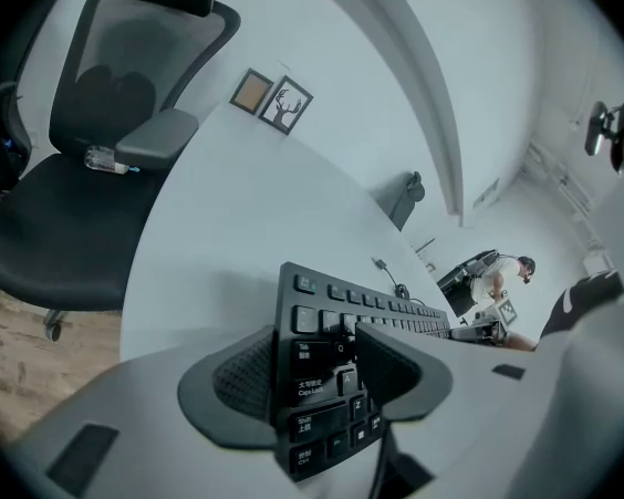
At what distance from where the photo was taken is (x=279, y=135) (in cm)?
52.8

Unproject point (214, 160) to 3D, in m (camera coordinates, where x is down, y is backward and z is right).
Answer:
(-0.120, -0.194, -0.133)

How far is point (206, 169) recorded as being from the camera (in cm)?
17.3

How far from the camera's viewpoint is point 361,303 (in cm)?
11.5

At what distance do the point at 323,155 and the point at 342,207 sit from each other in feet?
1.71

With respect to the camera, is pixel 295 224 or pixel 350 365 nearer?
pixel 350 365

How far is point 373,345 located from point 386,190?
1.27 metres

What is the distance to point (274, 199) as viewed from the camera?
0.23 metres

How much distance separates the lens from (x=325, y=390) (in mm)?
82

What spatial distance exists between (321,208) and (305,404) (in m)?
0.29

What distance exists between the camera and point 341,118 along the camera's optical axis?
641 mm

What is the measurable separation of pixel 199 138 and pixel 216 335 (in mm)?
278

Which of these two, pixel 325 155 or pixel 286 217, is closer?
pixel 286 217

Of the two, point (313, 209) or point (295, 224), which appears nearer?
point (295, 224)

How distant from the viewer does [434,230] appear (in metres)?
2.04

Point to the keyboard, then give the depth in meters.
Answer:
(322, 300), 0.103 meters

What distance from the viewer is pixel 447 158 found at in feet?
3.30

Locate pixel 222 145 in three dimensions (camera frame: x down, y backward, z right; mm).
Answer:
(-173, -234, -149)
